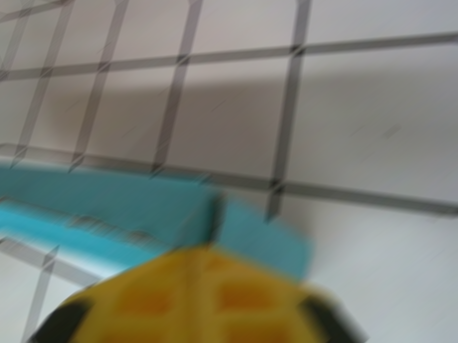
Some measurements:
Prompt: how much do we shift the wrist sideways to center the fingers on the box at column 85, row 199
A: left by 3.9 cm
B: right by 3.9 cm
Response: A

